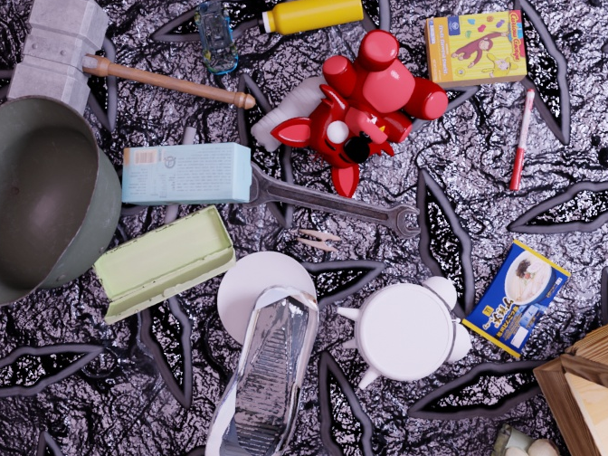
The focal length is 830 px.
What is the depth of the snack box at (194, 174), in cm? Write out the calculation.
Edge pixels: (122, 175), (251, 172)
Actual size across the view ≈ 17.1 cm
Size in pixels = √((251 − 122)² + (175 − 172)²) = 129 px
Distance from the camera = focal length × actual size / size in pixels = 830 × 17.1 / 129 = 110.0 cm
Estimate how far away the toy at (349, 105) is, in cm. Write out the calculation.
Edge pixels: (282, 144), (397, 40)
Actual size across the view ≈ 20.5 cm
Size in pixels = √((397 − 282)² + (144 − 40)²) = 155 px
Distance from the camera = focal length × actual size / size in pixels = 830 × 20.5 / 155 = 109.8 cm
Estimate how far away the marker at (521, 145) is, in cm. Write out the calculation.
Edge pixels: (531, 88), (513, 191)
Actual size across the view ≈ 14.3 cm
Size in pixels = √((531 − 513)² + (191 − 88)²) = 105 px
Distance from the camera = focal length × actual size / size in pixels = 830 × 14.3 / 105 = 113.0 cm
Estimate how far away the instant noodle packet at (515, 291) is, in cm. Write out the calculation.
Edge pixels: (543, 255), (489, 340)
Actual size across the view ≈ 13.5 cm
Size in pixels = √((543 − 489)² + (340 − 255)²) = 101 px
Distance from the camera = focal length × actual size / size in pixels = 830 × 13.5 / 101 = 110.9 cm
